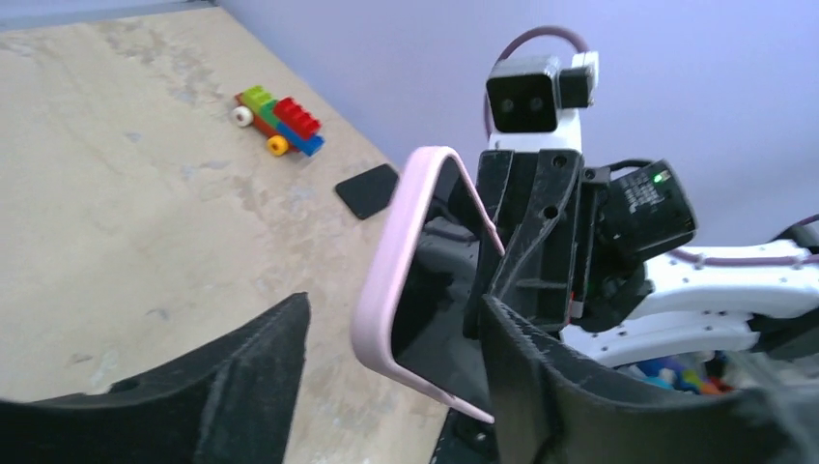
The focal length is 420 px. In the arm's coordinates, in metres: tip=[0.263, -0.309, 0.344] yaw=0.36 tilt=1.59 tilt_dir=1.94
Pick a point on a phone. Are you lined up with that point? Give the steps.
Phone: at (413, 347)
Where the gripper would land if it went straight down: (393, 303)
Gap right in the picture: about 0.006 m
Gap up in the picture: about -0.017 m
Picture right, in the arm's axes = (cos(yaw), sin(yaw)) = (cos(0.36), sin(0.36)) = (0.936, 0.352)
Picture up, in the arm's axes = (-sin(yaw), cos(yaw)) = (-0.352, 0.936)
Move = gap right * picture right + gap up * picture up = 0.006 * (0.936, 0.352) + (-0.017) * (-0.352, 0.936) = (0.012, -0.014) m
New position = tip + move = (0.263, -0.309) + (0.012, -0.014) = (0.275, -0.323) m
Distance to move = sqrt(0.012^2 + (-0.014)^2) = 0.018 m
Lined up (within 0.02 m)? 0.018 < 0.02, so yes
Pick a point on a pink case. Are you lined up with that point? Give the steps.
Pink case: at (374, 314)
Where the gripper would land if it went straight down: (393, 303)
Gap right in the picture: about -0.016 m
Gap up in the picture: about -0.021 m
Picture right, in the arm's axes = (cos(yaw), sin(yaw)) = (cos(0.36), sin(0.36)) = (0.936, 0.352)
Picture up, in the arm's axes = (-sin(yaw), cos(yaw)) = (-0.352, 0.936)
Move = gap right * picture right + gap up * picture up = -0.016 * (0.936, 0.352) + (-0.021) * (-0.352, 0.936) = (-0.008, -0.025) m
New position = tip + move = (0.263, -0.309) + (-0.008, -0.025) = (0.255, -0.334) m
Distance to move = sqrt((-0.008)^2 + (-0.025)^2) = 0.026 m
Lined up (within 0.02 m)? 0.026 >= 0.02, so no
